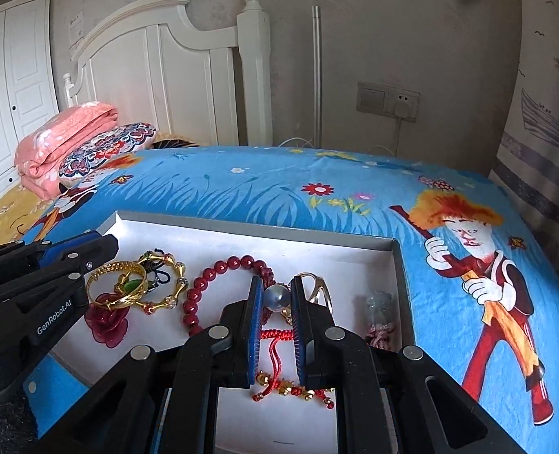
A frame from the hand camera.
The spot at pixel (154, 136) has a depth from the camera of 29 inches.
Looking through the camera, the spot at pixel (387, 343) is about 6 inches away.
The distance from the camera to the spot at pixel (311, 432) comes out to 4 inches.
Between the spot at pixel (227, 402) and the spot at pixel (361, 182), the one that comes first in depth is the spot at pixel (227, 402).
Of the spot at pixel (208, 96) and the spot at pixel (245, 304), the more distant from the viewpoint is the spot at pixel (208, 96).
Going straight from the spot at pixel (154, 136) to the spot at pixel (245, 304) covers 32 inches.
The spot at pixel (227, 402) and the spot at pixel (387, 343) are 4 inches apart.
